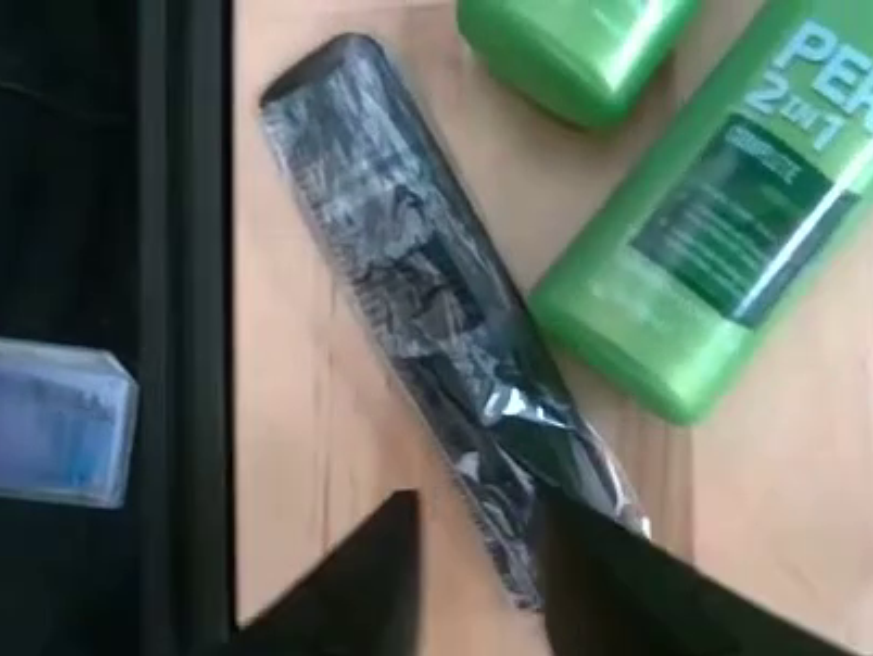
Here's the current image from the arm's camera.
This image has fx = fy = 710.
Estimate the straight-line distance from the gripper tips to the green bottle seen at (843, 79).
The green bottle seen at (843, 79) sits 9.1 centimeters from the gripper's fingertips.

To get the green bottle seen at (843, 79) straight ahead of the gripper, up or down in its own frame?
To aim directly at the green bottle seen at (843, 79), the end effector must shift, in its own frame, up.

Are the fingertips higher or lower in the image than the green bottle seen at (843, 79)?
In the image, the fingertips appear lower than the green bottle seen at (843, 79).

